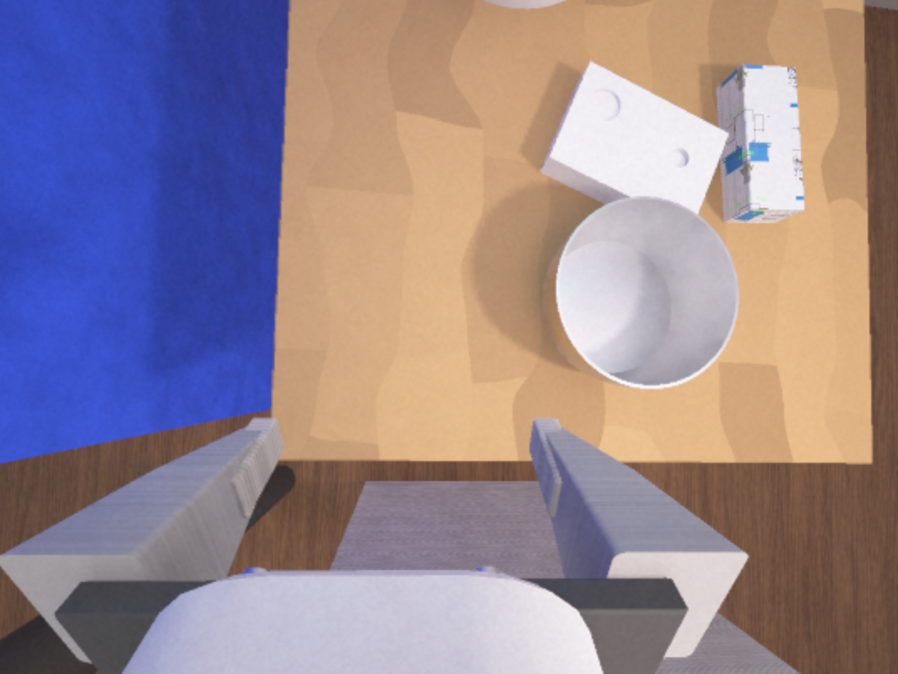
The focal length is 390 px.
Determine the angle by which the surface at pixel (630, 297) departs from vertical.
about 90°
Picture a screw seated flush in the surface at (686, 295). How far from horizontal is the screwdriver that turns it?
about 18°
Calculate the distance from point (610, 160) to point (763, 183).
about 13 cm
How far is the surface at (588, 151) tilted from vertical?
about 90°
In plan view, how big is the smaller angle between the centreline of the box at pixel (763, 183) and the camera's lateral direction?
about 88°
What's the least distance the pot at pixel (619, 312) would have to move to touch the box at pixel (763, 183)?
about 7 cm
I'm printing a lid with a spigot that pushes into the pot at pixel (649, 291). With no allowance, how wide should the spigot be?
about 13 cm
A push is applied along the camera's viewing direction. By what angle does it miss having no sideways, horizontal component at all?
about 9°
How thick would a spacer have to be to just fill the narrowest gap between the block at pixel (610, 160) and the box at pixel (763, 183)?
about 1 cm
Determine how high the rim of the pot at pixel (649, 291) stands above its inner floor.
about 6 cm
